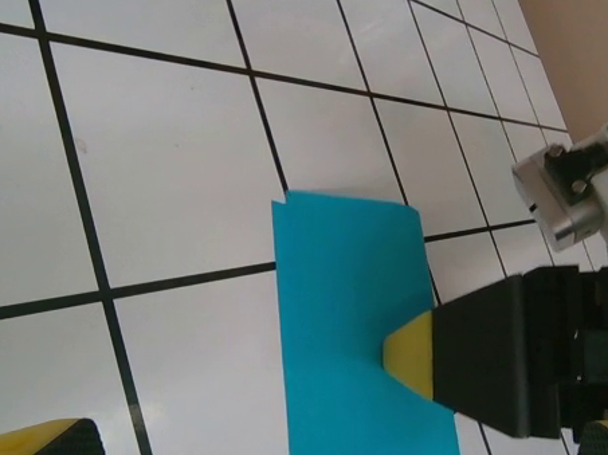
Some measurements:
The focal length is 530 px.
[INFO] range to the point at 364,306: 11 inches
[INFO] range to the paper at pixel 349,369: 10 inches
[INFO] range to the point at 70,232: 7 inches
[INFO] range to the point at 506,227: 17 inches
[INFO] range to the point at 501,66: 21 inches
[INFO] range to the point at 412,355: 9 inches
